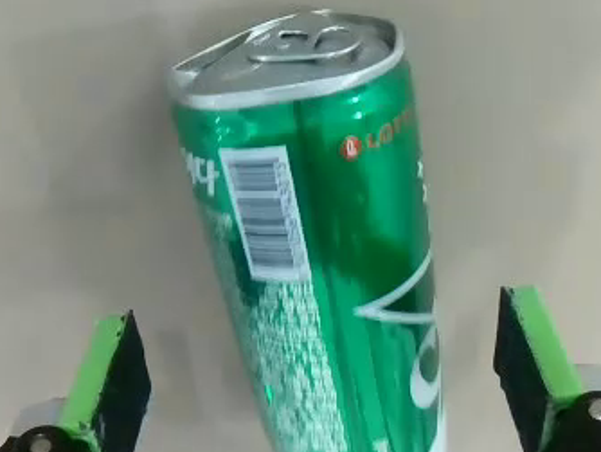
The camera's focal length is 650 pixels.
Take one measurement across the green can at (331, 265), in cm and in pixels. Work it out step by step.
Physical size ≈ 4.6 cm
Edges: (222, 285), (429, 249)
Apparent size = √((429 - 222)² + (285 - 249)²) = 210 px
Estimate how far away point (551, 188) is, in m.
0.18
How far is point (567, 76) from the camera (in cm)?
17.0
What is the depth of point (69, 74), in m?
0.16
